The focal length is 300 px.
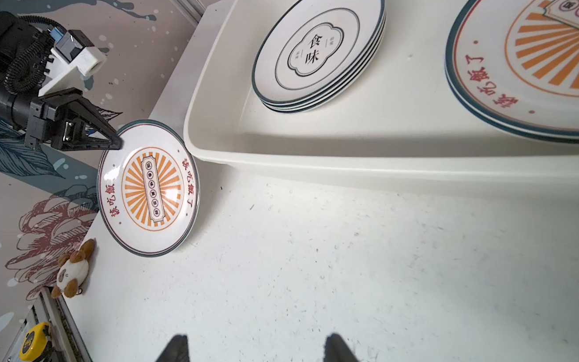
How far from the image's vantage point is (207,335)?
322mm

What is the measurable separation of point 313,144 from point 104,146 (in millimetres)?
295

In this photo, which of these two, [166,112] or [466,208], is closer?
[466,208]

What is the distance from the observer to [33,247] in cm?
58.6

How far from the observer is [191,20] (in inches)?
30.20

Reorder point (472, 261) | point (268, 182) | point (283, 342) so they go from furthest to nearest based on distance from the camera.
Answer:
point (268, 182) > point (283, 342) > point (472, 261)

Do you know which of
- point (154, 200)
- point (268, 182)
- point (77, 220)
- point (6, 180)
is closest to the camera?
point (268, 182)

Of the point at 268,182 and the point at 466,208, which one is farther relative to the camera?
the point at 268,182

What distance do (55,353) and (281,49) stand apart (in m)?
0.589

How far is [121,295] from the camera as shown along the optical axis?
43.8 cm

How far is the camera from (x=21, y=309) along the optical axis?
1.929ft

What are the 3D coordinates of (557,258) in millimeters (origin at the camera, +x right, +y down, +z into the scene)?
(165, 45, 207)

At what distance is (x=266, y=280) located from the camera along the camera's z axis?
311mm

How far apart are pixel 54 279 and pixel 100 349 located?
33.4 cm

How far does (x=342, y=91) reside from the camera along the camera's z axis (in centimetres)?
33.2

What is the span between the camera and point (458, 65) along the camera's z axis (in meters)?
0.271

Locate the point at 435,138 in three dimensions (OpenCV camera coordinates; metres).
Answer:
(0.125, -0.035, 0.277)

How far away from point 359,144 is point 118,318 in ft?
1.354

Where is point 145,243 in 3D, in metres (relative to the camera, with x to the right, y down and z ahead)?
(-0.207, 0.083, 0.404)

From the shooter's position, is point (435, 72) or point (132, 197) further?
point (132, 197)

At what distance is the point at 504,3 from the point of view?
280 millimetres

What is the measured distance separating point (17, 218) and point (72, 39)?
44.4cm

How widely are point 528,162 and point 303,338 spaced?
205mm
